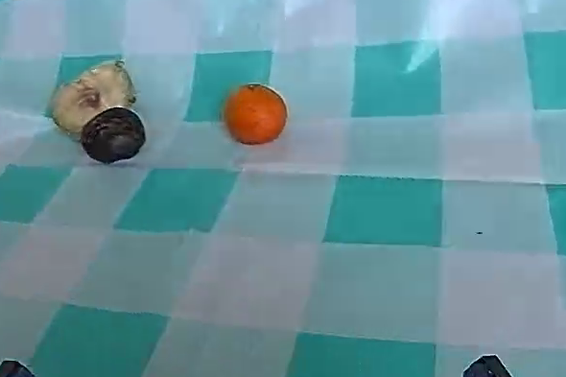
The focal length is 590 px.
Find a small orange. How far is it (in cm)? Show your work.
Location: (250, 113)
Opposite edges: (222, 114), (287, 114)
Span in the image = 287 - 222 = 65 px
True span ≈ 4.0 cm
Depth = focal length · true span / span in the image = 590 · 4.0 / 65 = 36.3 cm
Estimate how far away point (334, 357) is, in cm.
22.9
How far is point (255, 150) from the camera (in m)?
0.359
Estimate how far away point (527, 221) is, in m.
0.274
